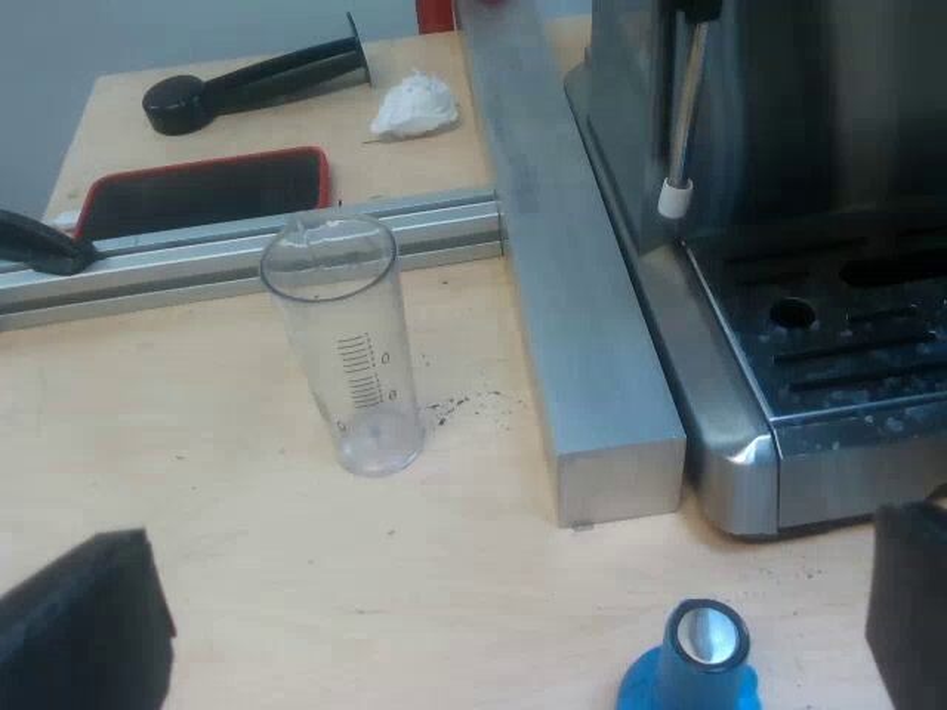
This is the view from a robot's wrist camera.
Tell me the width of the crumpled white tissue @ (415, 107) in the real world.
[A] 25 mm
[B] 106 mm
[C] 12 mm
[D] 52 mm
[D]
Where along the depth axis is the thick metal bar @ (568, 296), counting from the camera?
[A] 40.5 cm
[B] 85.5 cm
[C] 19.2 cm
[A]
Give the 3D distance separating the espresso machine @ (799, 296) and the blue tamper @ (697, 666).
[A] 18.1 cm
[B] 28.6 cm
[A]
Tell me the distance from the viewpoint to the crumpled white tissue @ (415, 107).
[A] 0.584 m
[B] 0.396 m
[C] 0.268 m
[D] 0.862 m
[A]
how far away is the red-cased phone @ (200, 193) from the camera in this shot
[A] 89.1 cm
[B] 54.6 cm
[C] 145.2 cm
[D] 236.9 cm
[B]
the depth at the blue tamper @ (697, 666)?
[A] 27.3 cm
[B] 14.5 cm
[A]
